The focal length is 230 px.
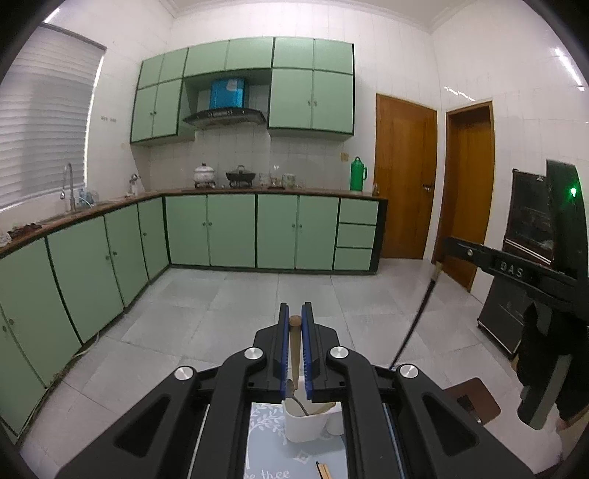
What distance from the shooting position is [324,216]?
2007 millimetres

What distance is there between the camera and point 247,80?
1875mm

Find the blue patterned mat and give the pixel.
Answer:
[264,446]

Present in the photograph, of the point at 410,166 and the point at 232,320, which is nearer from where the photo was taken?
the point at 232,320

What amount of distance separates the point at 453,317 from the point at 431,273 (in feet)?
3.00

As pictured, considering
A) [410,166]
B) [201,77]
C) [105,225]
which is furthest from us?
[410,166]

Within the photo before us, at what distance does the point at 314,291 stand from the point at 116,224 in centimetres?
165.6

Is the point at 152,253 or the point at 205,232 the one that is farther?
the point at 205,232

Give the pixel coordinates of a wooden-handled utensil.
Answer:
(294,348)

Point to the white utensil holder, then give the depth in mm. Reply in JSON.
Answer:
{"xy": [307, 423], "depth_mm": 264}

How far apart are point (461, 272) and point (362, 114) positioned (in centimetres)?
215.3

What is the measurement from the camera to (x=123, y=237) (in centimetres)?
131.8

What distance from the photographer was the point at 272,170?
2386mm

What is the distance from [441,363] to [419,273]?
4.804 feet

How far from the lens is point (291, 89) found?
1.69m

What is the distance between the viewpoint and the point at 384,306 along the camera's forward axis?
1.68m

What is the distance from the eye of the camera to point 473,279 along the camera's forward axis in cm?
181.3

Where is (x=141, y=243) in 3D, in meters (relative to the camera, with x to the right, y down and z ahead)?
(-1.285, -0.063, 1.579)

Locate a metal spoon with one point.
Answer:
(291, 394)

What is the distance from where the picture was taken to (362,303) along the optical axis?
1.73m

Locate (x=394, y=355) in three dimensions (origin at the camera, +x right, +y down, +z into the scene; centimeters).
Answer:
(59.9, 62.9, 115.8)
